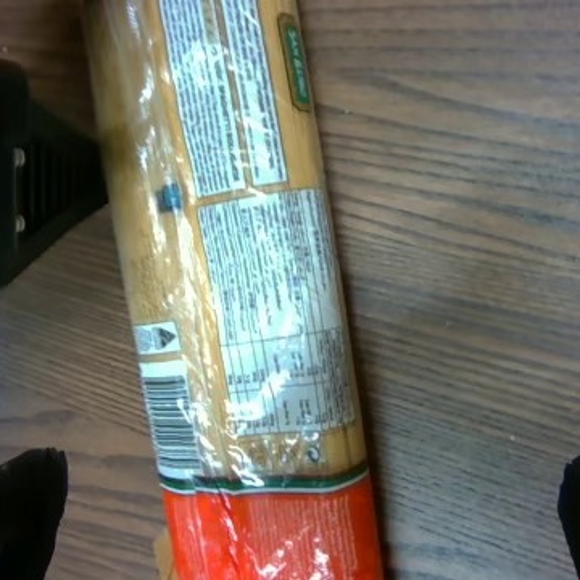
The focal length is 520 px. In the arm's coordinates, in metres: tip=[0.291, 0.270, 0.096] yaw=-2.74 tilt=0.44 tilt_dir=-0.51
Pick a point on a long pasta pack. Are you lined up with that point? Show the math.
Long pasta pack: pixel (200, 79)
Where the gripper would land: (392, 360)
Gap right in the picture ≈ -0.061 m
Gap up in the picture ≈ 0.097 m
Picture right, in the arm's axes = (cos(yaw), sin(yaw)) = (cos(-2.74), sin(-2.74)) = (-0.920, -0.391)
Picture up, in the arm's axes = (-sin(yaw), cos(yaw)) = (0.391, -0.920)
Move = gap right × picture right + gap up × picture up = -0.061 × (-0.920, -0.391) + 0.097 × (0.391, -0.920) = (0.094, -0.065) m
Target = tip + move = (0.291, 0.270) + (0.094, -0.065) = (0.385, 0.205) m
Length of the move = √(0.094² + (-0.065)²) = 0.114 m
Lined up (within 0.02 m)? 0.114 ≥ 0.02, so no
